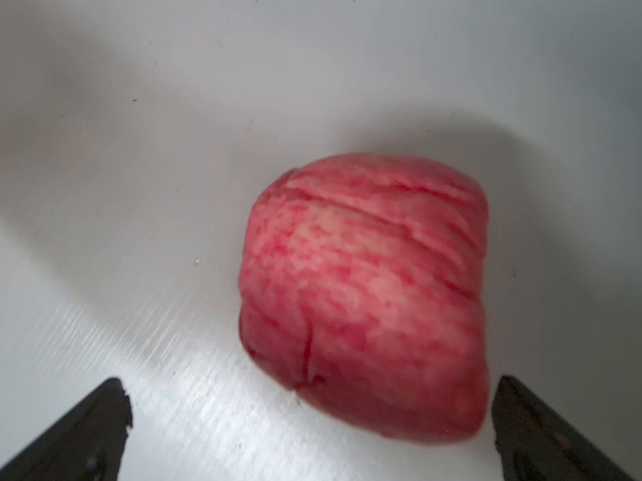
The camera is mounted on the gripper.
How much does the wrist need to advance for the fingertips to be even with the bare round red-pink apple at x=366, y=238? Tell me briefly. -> The bare round red-pink apple at x=366, y=238 is 1.8 cm ahead.
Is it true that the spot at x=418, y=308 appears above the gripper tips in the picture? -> Yes.
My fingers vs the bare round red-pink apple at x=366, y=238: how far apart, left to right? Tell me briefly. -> For the bare round red-pink apple at x=366, y=238: 1.6 cm to the right.
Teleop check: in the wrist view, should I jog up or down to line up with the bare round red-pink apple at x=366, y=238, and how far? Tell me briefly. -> Target offset 3.6 cm up.
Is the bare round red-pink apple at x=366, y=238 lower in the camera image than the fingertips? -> No.
